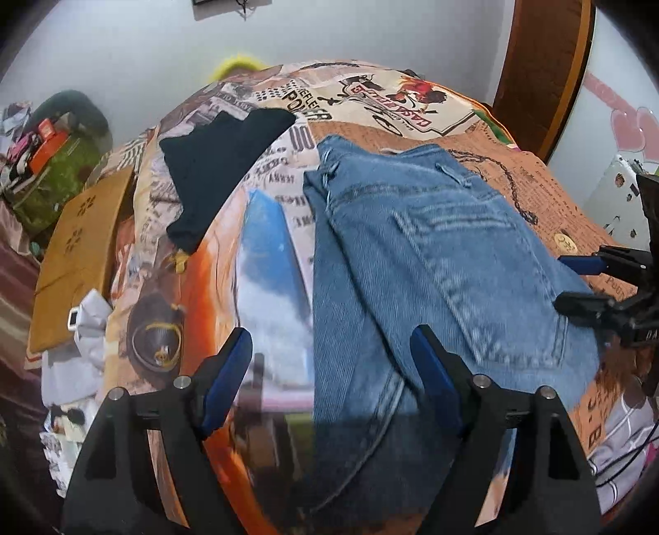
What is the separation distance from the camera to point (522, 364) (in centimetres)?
10.4

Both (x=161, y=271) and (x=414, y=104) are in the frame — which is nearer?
(x=161, y=271)

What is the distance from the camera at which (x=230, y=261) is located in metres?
0.199

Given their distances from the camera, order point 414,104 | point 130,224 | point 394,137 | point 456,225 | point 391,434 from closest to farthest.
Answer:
point 391,434 < point 456,225 < point 394,137 < point 130,224 < point 414,104

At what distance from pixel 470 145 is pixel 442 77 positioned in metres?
1.755

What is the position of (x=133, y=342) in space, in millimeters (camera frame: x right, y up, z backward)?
(-249, -98, -236)

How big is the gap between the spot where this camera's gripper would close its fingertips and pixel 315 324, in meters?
0.016

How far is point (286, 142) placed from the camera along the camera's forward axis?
0.313m

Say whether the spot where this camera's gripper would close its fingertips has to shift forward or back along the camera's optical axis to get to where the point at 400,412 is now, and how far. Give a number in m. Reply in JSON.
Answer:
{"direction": "back", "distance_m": 0.026}

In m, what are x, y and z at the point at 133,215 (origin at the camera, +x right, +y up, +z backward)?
(-0.475, 0.120, -0.463)

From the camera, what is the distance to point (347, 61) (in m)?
0.635

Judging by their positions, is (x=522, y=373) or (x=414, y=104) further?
(x=414, y=104)

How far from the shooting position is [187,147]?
0.418 meters

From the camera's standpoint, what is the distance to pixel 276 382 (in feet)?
0.415

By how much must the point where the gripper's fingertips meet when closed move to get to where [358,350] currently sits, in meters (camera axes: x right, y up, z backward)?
(0.015, -0.011, 0.001)

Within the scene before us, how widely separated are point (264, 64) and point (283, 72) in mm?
826

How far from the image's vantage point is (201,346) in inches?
6.61

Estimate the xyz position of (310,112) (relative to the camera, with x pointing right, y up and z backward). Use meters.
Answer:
(-0.035, 0.260, -0.374)

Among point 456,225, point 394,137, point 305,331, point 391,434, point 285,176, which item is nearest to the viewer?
point 391,434

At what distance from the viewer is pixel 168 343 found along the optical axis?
0.245m

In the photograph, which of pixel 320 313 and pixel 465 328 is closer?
pixel 465 328

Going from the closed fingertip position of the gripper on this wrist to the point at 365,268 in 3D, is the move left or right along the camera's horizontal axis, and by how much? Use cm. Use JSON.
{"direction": "right", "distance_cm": 2.1}

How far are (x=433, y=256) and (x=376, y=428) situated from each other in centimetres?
10.2

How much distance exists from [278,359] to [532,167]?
1.596 feet

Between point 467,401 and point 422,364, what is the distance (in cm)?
3.1

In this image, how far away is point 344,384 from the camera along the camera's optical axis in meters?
0.119

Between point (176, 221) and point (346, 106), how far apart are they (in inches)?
13.88
